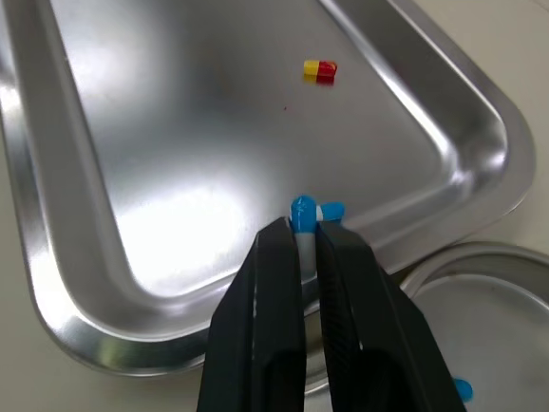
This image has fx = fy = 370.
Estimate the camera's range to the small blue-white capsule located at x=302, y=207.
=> Depth: 10.4 cm.
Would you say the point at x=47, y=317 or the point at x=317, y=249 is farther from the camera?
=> Looks like the point at x=47, y=317.
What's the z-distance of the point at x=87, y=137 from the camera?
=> I'd estimate 18.6 cm.
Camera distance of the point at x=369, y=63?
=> 21.6 cm from the camera.
